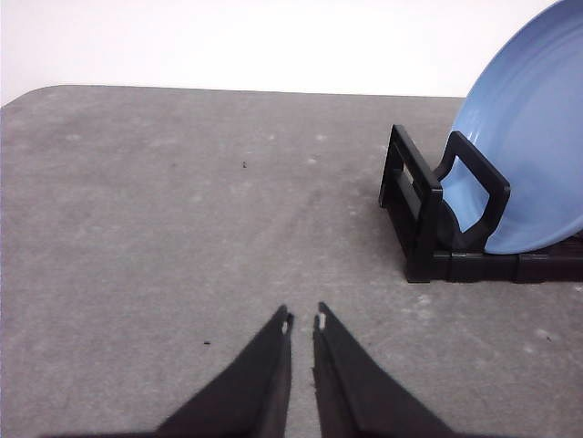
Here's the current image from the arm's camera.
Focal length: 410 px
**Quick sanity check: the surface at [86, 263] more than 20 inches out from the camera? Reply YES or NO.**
NO

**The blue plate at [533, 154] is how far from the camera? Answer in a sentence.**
In camera coordinates, the blue plate at [533, 154] has a depth of 13.1 inches.

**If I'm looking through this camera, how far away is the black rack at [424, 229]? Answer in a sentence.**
The distance between the lens and the black rack at [424, 229] is 11.4 inches.

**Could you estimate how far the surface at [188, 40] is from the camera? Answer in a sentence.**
The distance from the camera to the surface at [188, 40] comes out to 26.2 inches.

